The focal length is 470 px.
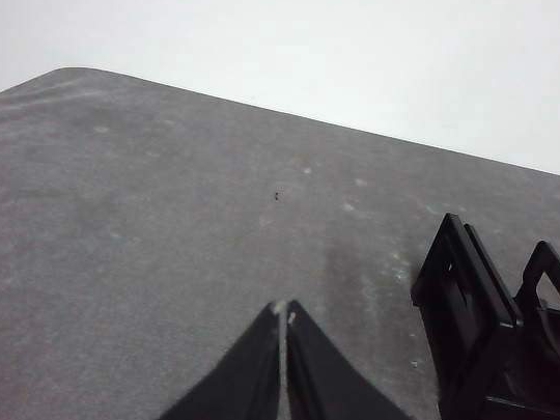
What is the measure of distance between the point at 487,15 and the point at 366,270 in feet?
1.423

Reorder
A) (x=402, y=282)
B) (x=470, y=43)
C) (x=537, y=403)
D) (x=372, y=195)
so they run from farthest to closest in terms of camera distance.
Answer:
1. (x=470, y=43)
2. (x=372, y=195)
3. (x=402, y=282)
4. (x=537, y=403)

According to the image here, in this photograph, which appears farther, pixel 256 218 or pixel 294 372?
pixel 256 218

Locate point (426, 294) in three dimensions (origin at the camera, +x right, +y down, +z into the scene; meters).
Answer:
(0.112, 0.064, 0.361)

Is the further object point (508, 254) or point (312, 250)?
point (508, 254)

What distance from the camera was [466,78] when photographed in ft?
2.189

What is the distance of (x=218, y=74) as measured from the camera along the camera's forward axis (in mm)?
706

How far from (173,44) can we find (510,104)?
497 millimetres

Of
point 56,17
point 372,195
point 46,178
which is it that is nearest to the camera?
point 46,178

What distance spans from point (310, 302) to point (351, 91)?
1.415 feet

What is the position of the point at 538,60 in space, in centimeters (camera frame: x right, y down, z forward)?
(35.5, -20.5, 64.4)

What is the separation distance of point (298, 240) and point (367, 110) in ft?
1.166

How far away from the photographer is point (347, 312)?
348mm

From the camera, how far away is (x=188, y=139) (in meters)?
0.570

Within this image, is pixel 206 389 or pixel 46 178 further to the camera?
pixel 46 178

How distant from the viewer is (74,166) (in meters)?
0.457

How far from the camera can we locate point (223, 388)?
8.2cm

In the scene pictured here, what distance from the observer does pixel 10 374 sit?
0.252 m

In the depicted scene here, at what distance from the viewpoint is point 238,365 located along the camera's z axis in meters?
0.090

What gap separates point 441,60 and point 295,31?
0.209m

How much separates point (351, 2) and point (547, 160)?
14.87 inches

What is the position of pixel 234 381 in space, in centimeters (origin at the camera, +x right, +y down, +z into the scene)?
(-0.8, 3.0, 8.4)

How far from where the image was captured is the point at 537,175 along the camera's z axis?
2.334 feet
